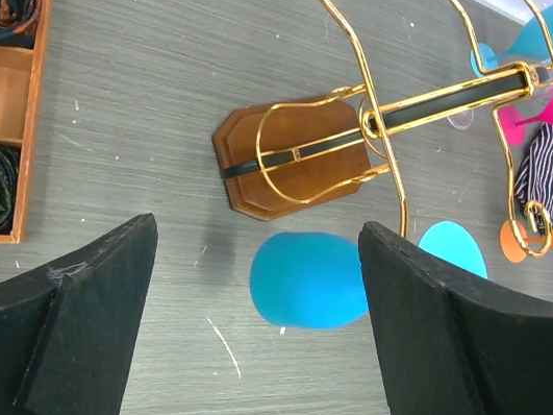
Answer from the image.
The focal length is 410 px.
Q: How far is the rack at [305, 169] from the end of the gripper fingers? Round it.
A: Approx. 37 cm
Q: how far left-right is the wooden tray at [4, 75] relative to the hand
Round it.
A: 25 cm left
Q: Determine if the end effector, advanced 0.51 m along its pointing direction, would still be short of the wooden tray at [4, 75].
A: No
